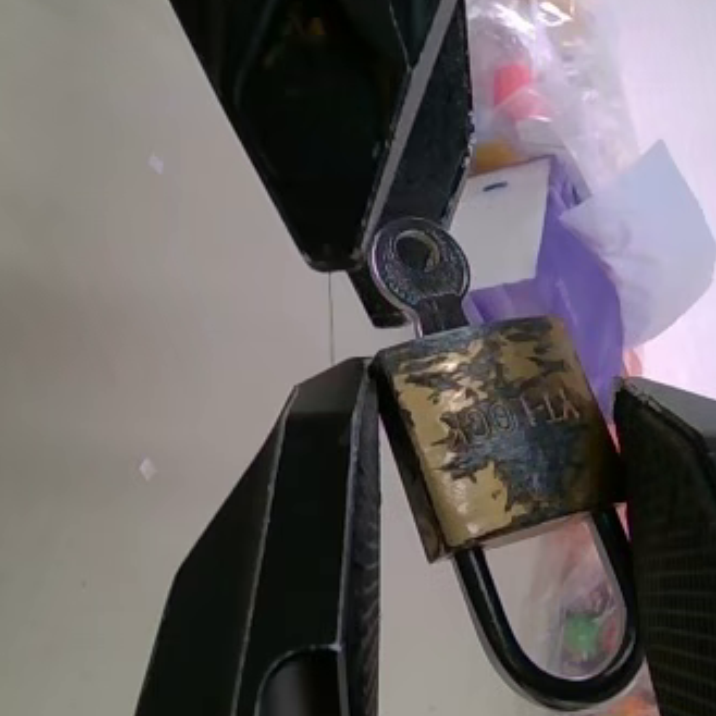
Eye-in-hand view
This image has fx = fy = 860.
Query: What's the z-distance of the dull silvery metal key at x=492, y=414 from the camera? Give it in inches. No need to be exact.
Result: Its depth is about 4 in.
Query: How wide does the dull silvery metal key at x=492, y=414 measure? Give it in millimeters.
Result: My estimate is 24 mm.
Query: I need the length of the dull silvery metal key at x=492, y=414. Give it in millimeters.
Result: 58 mm.
